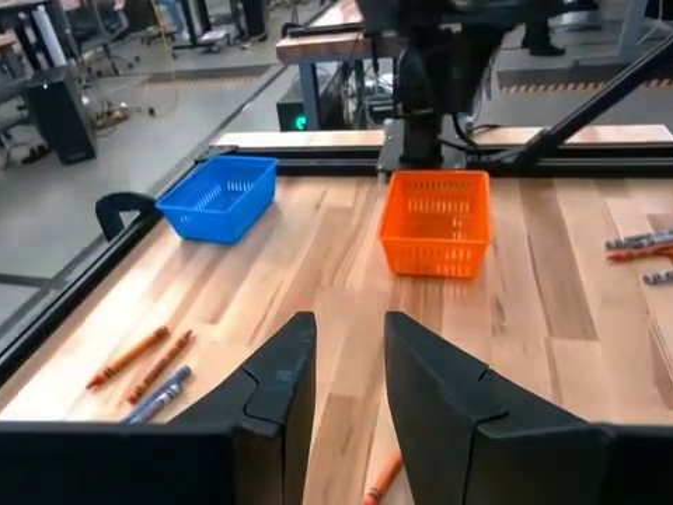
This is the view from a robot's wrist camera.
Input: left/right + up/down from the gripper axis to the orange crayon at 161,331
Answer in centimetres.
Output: Left by 16.6 cm and down by 17.7 cm.
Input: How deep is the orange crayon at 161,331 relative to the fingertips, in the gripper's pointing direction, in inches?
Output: Roughly 12.4 in.
